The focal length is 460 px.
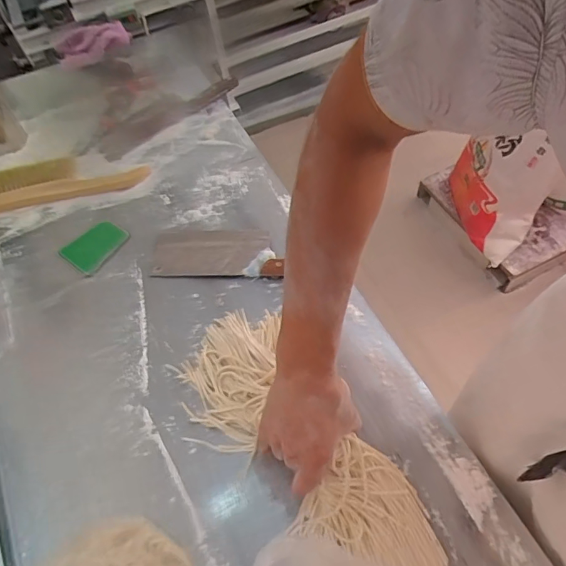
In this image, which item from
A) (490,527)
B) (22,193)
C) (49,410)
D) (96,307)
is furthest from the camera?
(22,193)

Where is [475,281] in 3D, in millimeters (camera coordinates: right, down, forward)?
(746, -6, 1763)

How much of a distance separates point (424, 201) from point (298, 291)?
174.5cm

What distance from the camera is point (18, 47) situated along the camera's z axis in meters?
1.450

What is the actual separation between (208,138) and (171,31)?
1054mm

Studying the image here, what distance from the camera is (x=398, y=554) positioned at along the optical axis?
0.485m

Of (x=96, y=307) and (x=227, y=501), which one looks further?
(x=96, y=307)

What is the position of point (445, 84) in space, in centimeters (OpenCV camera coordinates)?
(9.9, -12.1, 27.8)

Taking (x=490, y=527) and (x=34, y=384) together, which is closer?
(x=490, y=527)

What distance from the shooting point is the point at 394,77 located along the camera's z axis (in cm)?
30.1

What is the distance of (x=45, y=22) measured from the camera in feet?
4.846

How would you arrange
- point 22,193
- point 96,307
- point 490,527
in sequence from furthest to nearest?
point 22,193 → point 96,307 → point 490,527

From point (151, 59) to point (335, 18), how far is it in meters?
1.772

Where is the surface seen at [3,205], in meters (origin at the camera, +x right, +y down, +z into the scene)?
(-0.491, -0.137, 0.799)

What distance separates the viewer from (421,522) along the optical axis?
50.6 cm

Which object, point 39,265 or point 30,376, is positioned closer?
point 30,376

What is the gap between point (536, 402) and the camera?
45.4 centimetres

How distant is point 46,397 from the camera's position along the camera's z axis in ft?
2.036

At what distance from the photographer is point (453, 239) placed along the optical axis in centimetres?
183.7

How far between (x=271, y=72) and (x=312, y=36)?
0.838 ft

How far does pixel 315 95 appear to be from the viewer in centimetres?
253.0

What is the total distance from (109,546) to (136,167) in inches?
25.10

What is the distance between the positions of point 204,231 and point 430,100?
0.522 m
